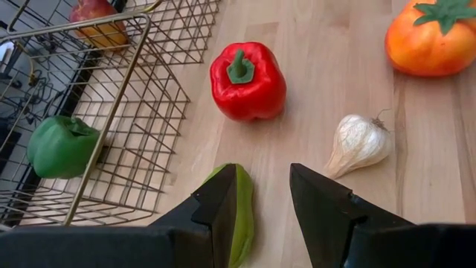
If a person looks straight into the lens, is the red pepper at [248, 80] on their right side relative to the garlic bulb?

Yes

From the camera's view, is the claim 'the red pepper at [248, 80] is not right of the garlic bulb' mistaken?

No

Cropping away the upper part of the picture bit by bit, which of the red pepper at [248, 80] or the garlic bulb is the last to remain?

The garlic bulb

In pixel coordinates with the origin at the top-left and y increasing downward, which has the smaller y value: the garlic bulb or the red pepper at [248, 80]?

The red pepper

